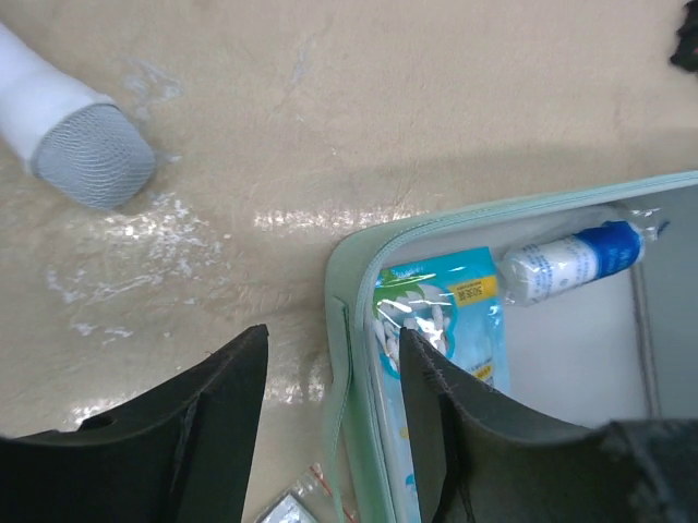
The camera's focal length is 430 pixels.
The surface at x=152, y=207 or the surface at x=506, y=316: which one is nearer the camera? Answer in a sentence.
That's the surface at x=152, y=207.
From the surface at x=608, y=377, how far is the surface at x=506, y=316? No need to be exact. Tell me briefly.
Estimated: 4 in.
Of the surface at x=159, y=126 and the surface at x=517, y=147, which sits deeper in the scene? Answer in a sentence.
The surface at x=517, y=147 is the more distant one.
